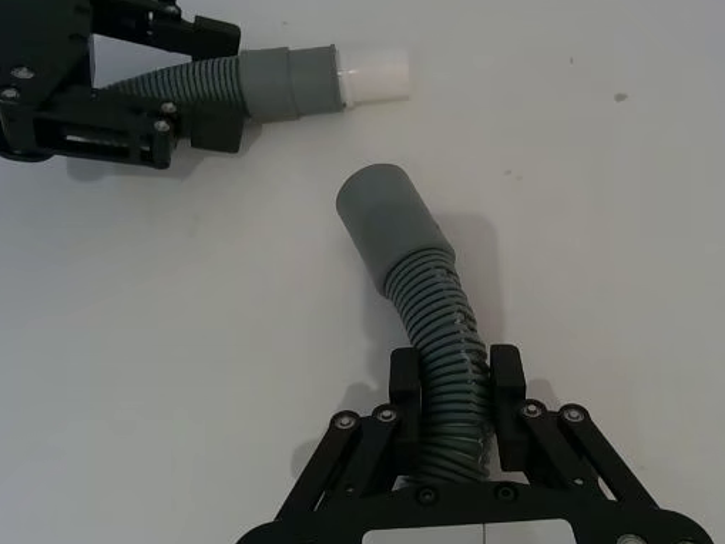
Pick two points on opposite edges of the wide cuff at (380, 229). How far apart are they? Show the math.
Actual span: about 2.6 cm
Opposite edges: (355, 245), (424, 202)
Span in the image = sqrt((424 - 355)^2 + (245 - 202)^2) = 81 px
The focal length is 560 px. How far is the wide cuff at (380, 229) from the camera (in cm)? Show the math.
Distance from the camera = focal length * actual span / span in the image = 560 * 2.6 / 81 = 18.0 cm
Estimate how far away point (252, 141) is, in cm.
21.0
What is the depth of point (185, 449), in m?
0.164
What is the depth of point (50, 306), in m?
0.186
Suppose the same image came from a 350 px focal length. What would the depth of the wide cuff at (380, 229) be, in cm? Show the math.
Distance from the camera = focal length * actual span / span in the image = 350 * 2.6 / 81 = 11.2 cm
